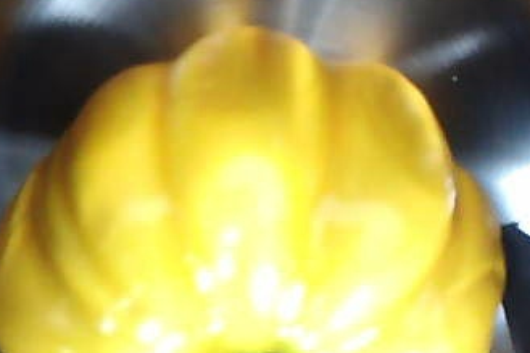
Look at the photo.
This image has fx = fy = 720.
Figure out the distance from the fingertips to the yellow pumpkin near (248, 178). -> 40 mm.
